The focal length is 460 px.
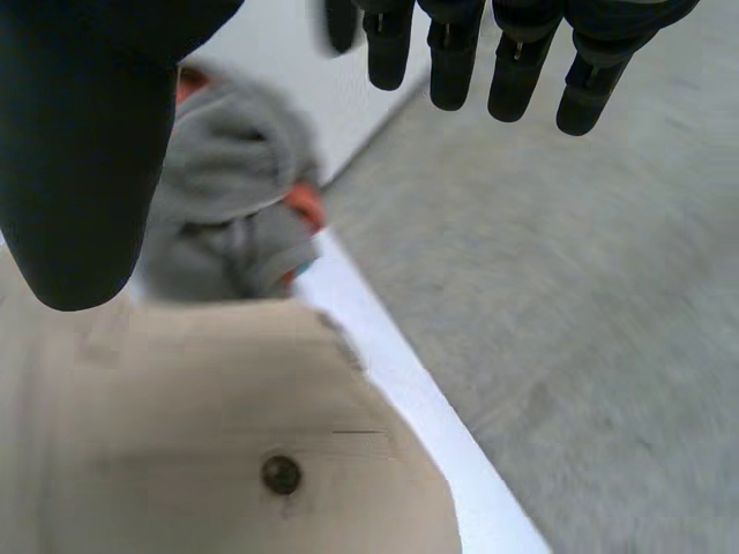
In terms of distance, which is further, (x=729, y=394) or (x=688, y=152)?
(x=688, y=152)

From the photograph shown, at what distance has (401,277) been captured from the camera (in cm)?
79.7

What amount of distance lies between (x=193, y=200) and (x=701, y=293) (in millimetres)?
578

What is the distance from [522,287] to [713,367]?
241 millimetres

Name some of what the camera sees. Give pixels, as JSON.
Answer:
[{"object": "small dark button", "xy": [278, 473]}]

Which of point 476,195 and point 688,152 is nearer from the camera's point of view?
point 688,152

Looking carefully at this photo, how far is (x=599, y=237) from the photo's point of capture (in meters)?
0.621

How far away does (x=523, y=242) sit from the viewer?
68.4 centimetres

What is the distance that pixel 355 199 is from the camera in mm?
923

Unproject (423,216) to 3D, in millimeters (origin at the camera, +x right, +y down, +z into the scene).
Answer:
(103, -101, 811)

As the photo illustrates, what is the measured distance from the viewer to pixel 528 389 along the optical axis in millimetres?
617

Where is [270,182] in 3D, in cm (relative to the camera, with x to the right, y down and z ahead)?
(-9.6, -9.2, 46.4)

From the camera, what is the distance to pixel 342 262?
0.817 metres

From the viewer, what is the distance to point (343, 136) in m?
0.899

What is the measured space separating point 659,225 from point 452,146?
367 mm

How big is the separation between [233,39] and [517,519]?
30.06 inches

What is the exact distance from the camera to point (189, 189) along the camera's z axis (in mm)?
427

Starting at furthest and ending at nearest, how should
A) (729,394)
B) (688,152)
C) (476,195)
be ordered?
(476,195)
(688,152)
(729,394)
